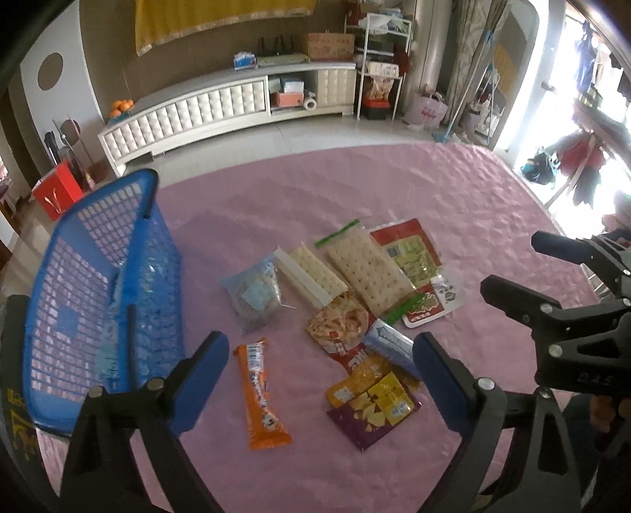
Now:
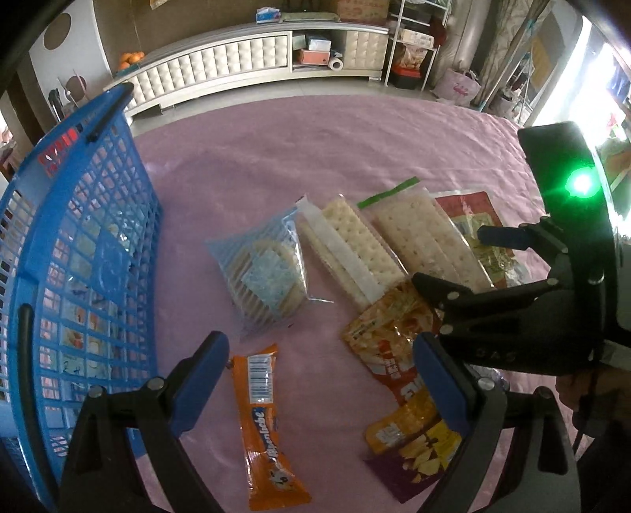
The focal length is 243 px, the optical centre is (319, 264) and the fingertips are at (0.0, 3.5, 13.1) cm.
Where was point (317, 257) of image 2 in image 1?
[288, 281]
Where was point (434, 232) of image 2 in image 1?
[368, 257]
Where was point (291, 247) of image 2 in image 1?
[270, 276]
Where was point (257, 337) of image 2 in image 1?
[252, 333]
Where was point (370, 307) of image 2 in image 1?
[323, 310]
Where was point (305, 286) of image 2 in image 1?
[278, 298]
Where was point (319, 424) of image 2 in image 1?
[294, 386]
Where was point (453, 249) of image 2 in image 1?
[382, 268]
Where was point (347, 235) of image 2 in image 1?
[307, 266]
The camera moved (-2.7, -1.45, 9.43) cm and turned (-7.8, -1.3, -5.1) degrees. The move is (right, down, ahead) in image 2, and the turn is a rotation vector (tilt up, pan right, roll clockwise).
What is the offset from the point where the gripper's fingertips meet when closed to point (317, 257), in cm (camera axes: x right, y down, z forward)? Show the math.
Match in image 1: (288, 281)
Lens distortion: small
With the camera's turn undone = (288, 281) rotated by (7.8, 1.3, 5.1) degrees = (294, 245)
Shift in x = 294 - 317 = -23 px
Pixels from centre = 294 - 319 = -25 px
Depth = (focal length × move right - pixels from centre × move ahead) / shift = (243 × (-2.7) - (-25) × 9.43) / (-23) = (-656.1 - (-235.75)) / (-23) = -420.35 / (-23) = 18.3 cm
Right of the camera = (x - centre x) × depth / focal length = (317 - 319) × 18.3 / 243 = -0.2 cm
Down from the camera = (y - centre y) × depth / focal length = (257 - 264) × 18.3 / 243 = -0.5 cm
Offset = (right, down, depth) - fingertips = (-0.2, -0.5, 18.3) - (0.0, 3.5, 13.1) = (-0.2, -4.0, 5.2) cm
If I closed now, would that point be between the fingertips? no
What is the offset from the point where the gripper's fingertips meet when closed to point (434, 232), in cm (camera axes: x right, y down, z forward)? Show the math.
Match in image 1: (368, 257)
Lens distortion: too large to triangulate
Estimated depth ≈ 18.0 cm
Right of the camera ≈ 9.4 cm
Down from the camera ≈ -2.6 cm
Offset = (right, down, depth) - fingertips = (9.4, -2.6, 18.0) - (0.0, 3.5, 13.1) = (9.4, -6.1, 4.9) cm
If I closed now, would that point be between the fingertips? no
